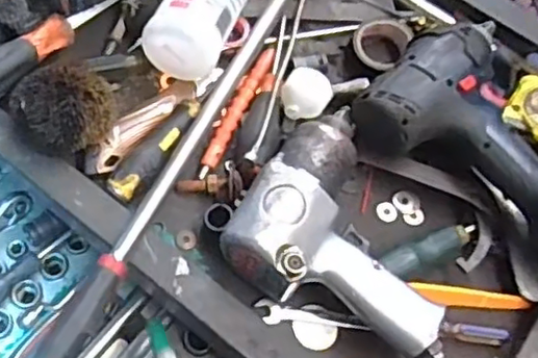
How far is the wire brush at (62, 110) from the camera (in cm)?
57.5
